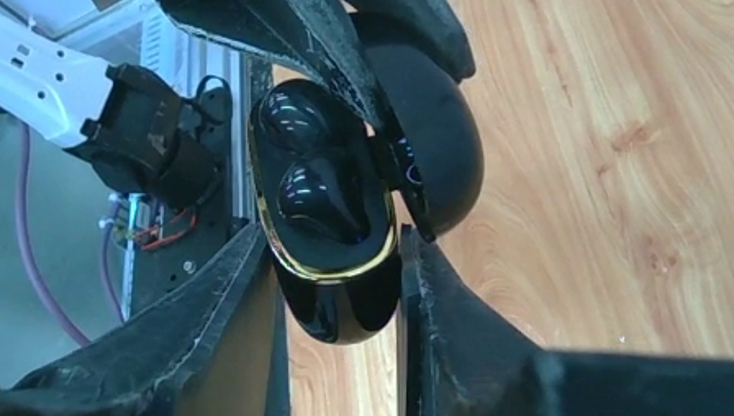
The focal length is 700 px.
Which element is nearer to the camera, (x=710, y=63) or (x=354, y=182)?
(x=354, y=182)

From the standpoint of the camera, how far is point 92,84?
51.7 cm

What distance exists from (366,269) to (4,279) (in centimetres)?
72.2

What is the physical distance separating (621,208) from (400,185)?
38.8 cm

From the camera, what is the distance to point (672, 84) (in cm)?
49.1

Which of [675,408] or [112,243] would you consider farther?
[112,243]

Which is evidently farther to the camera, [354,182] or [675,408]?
[354,182]

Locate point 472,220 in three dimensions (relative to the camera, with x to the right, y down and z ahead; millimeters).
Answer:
(77, 8, 519)

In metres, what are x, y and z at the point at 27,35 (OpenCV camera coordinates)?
(-0.245, -0.124, 0.492)

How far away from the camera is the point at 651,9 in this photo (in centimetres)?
52.2

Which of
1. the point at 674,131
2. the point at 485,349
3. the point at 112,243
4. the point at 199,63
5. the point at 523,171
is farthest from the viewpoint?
the point at 199,63

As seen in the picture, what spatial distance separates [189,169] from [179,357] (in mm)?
540

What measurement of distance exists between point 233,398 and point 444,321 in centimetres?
3.2

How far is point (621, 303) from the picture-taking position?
450 millimetres

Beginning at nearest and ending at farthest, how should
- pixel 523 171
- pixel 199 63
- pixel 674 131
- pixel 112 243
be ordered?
pixel 674 131
pixel 523 171
pixel 112 243
pixel 199 63

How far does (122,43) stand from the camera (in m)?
0.809

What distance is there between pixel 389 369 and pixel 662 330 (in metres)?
0.182

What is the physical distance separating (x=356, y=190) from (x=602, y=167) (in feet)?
1.329

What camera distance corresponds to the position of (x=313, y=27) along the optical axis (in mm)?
125

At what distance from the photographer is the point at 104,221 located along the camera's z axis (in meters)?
0.682

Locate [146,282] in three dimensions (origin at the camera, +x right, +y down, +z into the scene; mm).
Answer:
(-197, 66, 631)

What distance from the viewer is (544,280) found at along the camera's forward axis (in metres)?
0.478

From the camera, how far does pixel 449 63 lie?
0.430 feet
